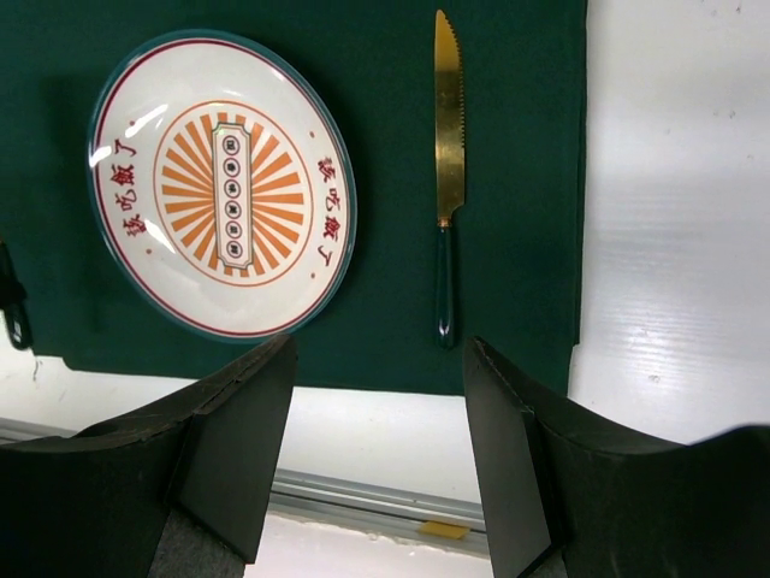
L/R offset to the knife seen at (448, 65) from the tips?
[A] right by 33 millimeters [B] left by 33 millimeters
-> A
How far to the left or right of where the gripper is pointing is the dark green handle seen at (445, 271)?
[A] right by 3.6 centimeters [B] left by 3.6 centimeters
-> A
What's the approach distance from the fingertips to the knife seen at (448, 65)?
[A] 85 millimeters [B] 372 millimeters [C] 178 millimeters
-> C
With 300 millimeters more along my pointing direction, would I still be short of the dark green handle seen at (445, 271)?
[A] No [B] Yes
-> A
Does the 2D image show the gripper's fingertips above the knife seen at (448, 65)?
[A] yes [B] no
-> B
